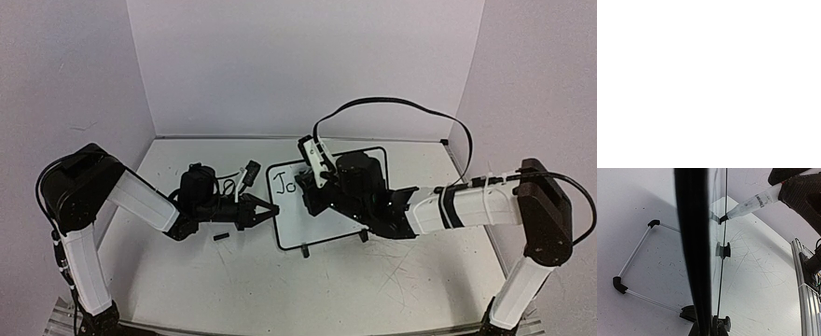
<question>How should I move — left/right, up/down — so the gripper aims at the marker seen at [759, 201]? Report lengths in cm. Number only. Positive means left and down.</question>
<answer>-3.0, -7.4</answer>
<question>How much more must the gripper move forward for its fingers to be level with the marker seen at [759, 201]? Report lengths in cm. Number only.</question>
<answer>2.9</answer>
